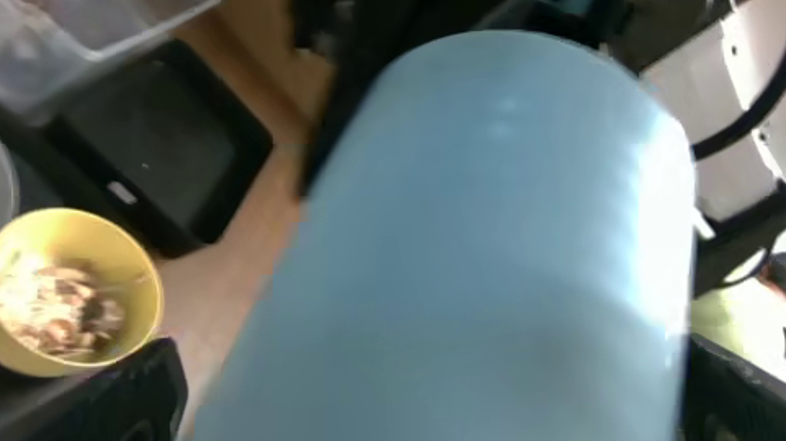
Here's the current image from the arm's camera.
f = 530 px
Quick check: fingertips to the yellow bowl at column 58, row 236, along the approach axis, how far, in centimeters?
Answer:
about 26.3 centimeters
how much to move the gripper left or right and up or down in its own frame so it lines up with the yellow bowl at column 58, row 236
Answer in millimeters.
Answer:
279 millimeters to the left, 141 millimeters down
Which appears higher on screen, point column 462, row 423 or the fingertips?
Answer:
the fingertips
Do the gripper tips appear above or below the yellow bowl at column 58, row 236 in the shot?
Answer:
below
